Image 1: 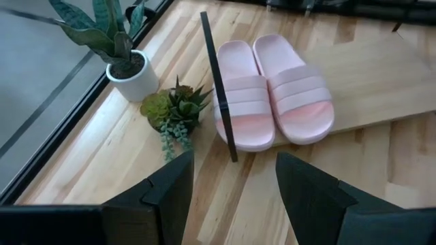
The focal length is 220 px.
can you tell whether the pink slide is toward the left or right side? Right.
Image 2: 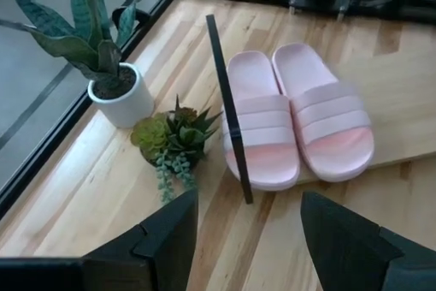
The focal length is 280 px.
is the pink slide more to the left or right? Right.
